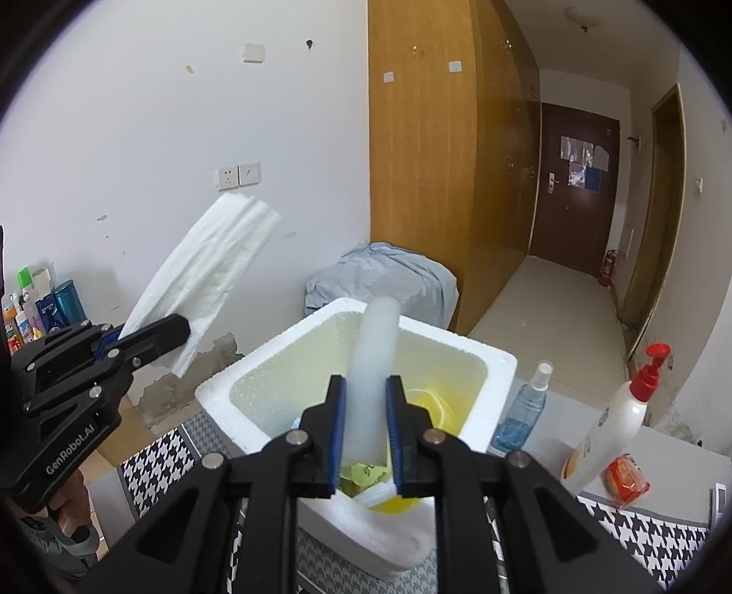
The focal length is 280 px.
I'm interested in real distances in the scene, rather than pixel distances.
[INFO] distance point <487, 299> to point <578, 474>: 183.6cm.
[INFO] more remote of point <290, 290> and point <578, 474>: Point <290, 290>.
[INFO] distance camera to point <422, 92>: 99.3cm.
[INFO] depth to point <309, 86>: 90.7cm.
[INFO] point <422, 92>–point <290, 290> distance: 114.2cm.
[INFO] direct distance point <268, 326>–point <338, 122>: 102.1cm.
[INFO] point <487, 299> depth: 189.0cm.
